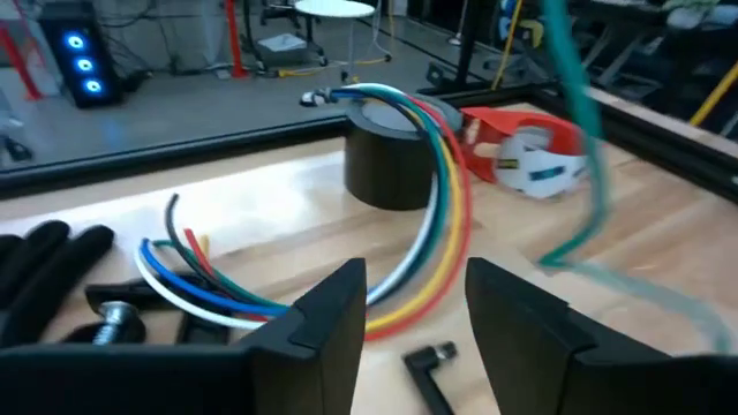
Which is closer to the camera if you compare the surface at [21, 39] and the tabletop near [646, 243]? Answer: In this photo, of the surface at [21, 39] and the tabletop near [646, 243], the one closer to the camera is the tabletop near [646, 243].
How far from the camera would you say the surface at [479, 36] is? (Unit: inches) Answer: In camera coordinates, the surface at [479, 36] has a depth of 139 inches.
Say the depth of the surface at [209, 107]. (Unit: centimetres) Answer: Relative to the camera, the surface at [209, 107] sits at a depth of 241 centimetres.
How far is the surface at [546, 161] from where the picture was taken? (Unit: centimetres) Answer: Looking through the camera, the surface at [546, 161] is about 34 centimetres away.
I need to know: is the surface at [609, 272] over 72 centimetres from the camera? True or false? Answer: False.
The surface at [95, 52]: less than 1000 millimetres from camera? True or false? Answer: False.
